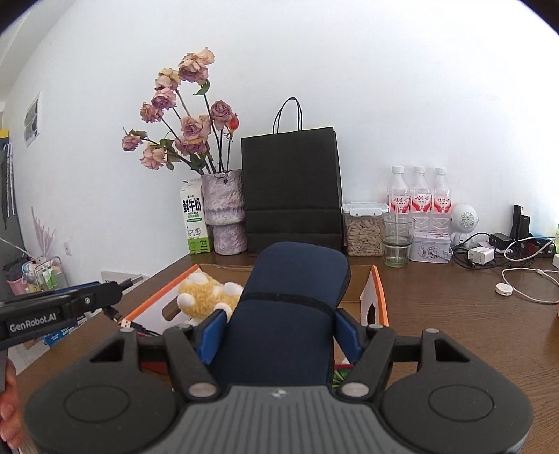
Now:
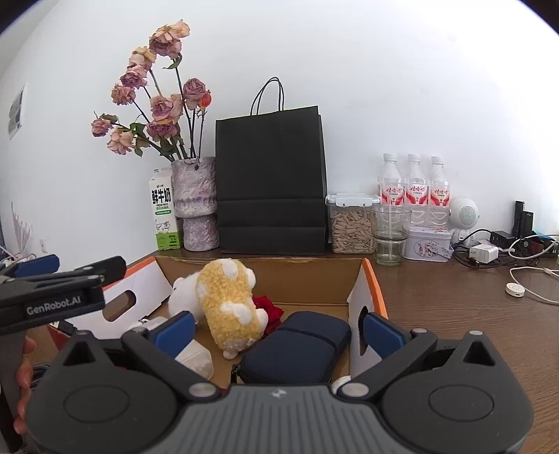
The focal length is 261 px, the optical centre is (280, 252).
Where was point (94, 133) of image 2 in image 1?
[125, 148]
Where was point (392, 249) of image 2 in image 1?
[398, 252]
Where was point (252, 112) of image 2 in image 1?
[273, 131]
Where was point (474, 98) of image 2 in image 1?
[476, 110]
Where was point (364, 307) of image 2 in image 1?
[371, 305]
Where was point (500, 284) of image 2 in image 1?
[493, 284]
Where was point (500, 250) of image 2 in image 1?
[497, 252]
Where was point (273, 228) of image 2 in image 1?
[295, 235]
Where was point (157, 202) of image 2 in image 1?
[188, 210]
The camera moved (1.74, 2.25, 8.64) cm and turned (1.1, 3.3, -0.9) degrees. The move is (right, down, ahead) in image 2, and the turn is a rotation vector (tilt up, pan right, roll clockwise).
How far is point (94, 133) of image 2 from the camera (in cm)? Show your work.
Match in image 1: (125, 148)
Lens distortion: too large to triangulate
Depth ~ 53.0 cm
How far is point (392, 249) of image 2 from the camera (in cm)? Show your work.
Match in image 1: (398, 252)
Lens distortion: too large to triangulate
Depth ~ 47.8 cm
